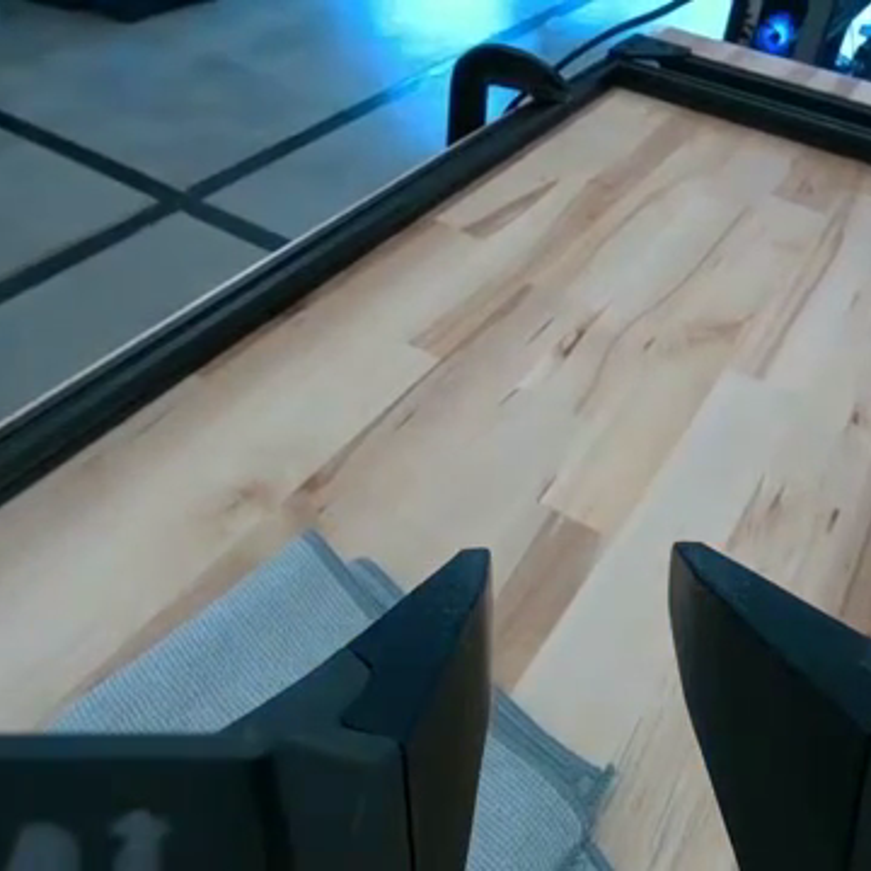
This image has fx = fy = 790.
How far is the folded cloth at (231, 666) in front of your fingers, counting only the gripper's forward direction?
roughly 12.9 cm
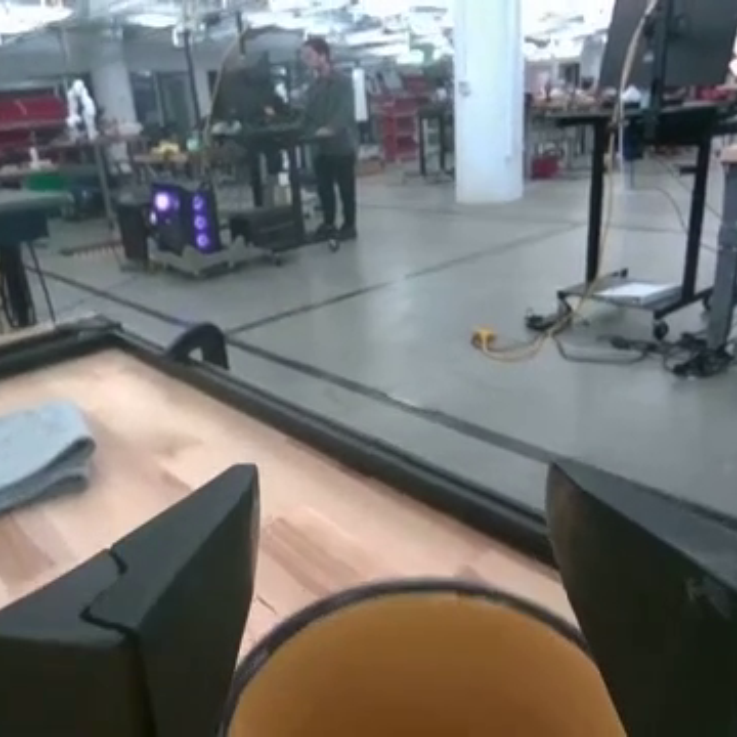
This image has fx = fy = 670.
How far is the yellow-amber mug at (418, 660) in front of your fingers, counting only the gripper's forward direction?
roughly 7.3 cm
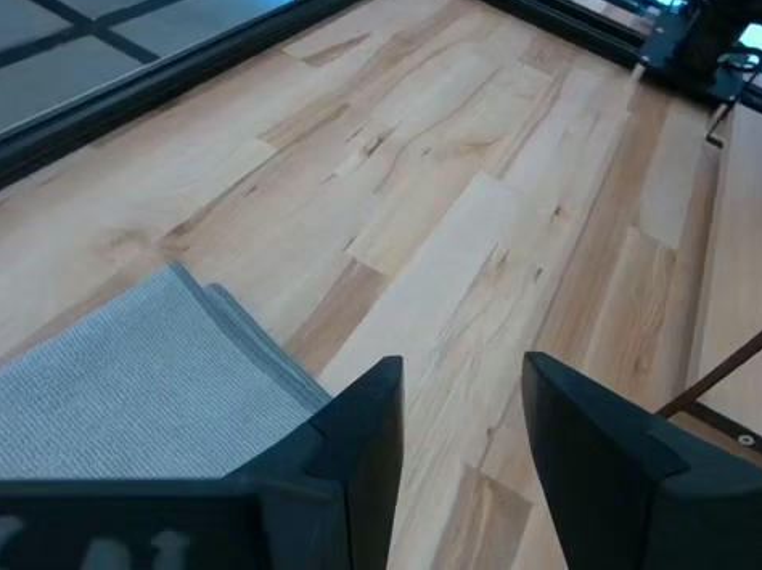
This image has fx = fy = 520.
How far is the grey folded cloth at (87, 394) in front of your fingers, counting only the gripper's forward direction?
roughly 10.3 cm
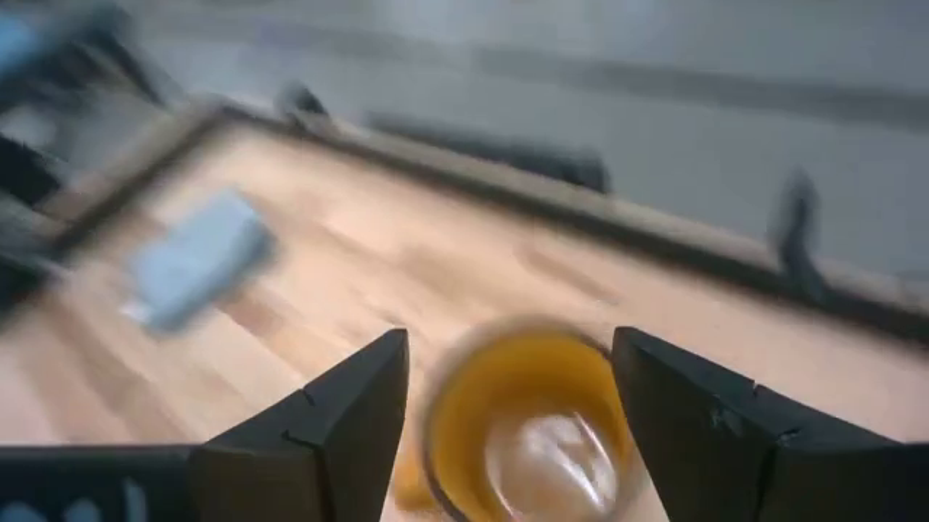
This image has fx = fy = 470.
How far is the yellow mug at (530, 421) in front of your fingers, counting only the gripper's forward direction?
roughly 17.1 cm
